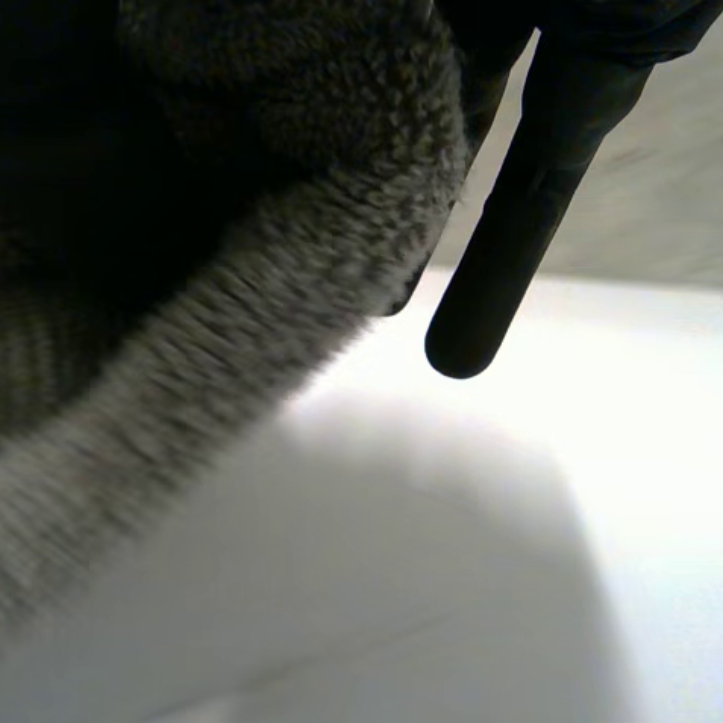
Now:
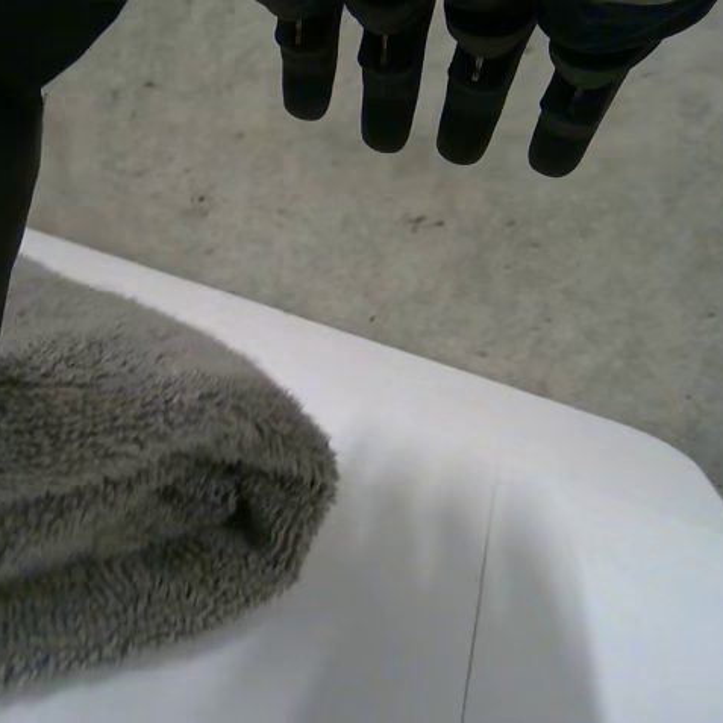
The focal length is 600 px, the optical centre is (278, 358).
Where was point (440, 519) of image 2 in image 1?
out of view
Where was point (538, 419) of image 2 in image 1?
out of view
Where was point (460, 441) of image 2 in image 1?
out of view
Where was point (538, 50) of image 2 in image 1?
out of view
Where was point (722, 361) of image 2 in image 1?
out of view
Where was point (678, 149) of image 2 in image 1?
out of view
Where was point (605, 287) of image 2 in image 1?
out of view
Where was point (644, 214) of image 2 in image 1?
out of view
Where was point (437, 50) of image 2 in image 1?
out of view
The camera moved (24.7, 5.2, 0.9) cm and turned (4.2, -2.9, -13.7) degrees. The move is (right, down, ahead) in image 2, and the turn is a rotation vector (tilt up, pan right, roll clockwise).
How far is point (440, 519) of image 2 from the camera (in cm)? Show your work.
Match in image 1: out of view, so can't triangulate
Depth ~ 23.4 cm
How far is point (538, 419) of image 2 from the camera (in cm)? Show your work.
Match in image 1: out of view, so can't triangulate
Depth ~ 40.9 cm
